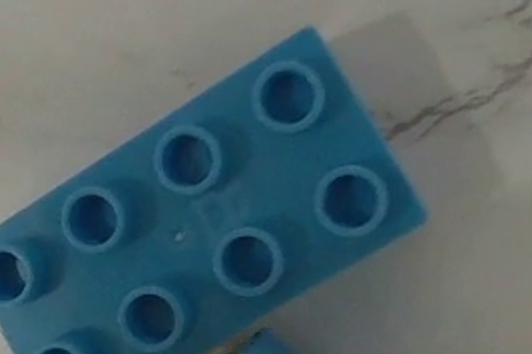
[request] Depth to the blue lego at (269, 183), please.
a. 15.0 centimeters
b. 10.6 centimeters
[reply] b. 10.6 centimeters
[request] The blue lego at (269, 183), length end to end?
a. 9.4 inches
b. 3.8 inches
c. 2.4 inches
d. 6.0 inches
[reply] c. 2.4 inches
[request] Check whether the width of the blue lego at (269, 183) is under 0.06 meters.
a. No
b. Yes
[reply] b. Yes
